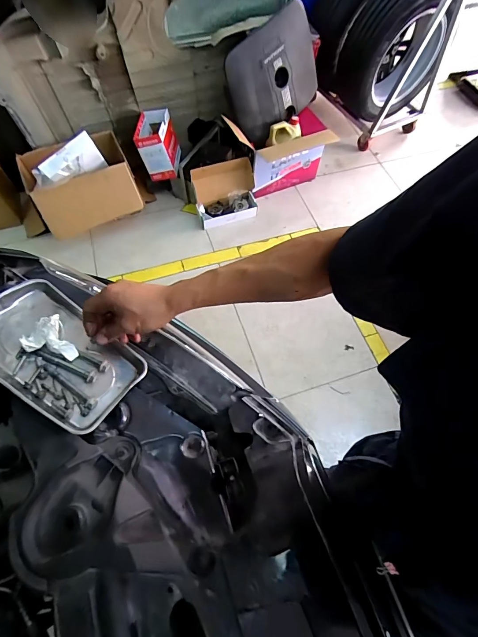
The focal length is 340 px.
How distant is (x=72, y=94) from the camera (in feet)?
4.903

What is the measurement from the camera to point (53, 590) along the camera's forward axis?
0.364 m

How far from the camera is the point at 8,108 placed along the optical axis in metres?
1.407

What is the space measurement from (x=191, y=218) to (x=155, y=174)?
11.20 inches

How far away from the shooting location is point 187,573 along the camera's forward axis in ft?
1.363

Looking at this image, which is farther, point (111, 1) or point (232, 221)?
point (232, 221)

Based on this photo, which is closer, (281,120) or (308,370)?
(308,370)

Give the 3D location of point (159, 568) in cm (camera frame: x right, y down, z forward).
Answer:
(-9.6, 30.3, 40.5)

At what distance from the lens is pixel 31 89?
1406mm

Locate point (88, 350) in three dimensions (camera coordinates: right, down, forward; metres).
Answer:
(-0.231, 0.050, 0.514)

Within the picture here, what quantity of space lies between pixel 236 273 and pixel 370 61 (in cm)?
255.5

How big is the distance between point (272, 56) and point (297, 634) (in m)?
2.025

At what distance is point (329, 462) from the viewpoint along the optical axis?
1.303 m

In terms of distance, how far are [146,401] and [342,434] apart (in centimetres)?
103.9

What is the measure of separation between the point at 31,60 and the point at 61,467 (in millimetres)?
1616

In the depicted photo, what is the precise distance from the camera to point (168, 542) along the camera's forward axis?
1.406ft

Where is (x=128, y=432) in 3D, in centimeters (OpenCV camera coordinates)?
(-16.2, 16.7, 49.0)

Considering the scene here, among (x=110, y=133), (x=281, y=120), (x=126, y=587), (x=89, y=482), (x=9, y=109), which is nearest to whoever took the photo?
(x=126, y=587)

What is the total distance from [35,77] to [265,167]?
107.9 cm

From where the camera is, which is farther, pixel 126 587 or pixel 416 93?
pixel 416 93

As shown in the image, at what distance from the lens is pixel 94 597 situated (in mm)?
374

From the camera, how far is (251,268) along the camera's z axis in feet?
1.406

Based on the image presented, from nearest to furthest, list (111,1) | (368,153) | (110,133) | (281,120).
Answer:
(111,1), (110,133), (281,120), (368,153)
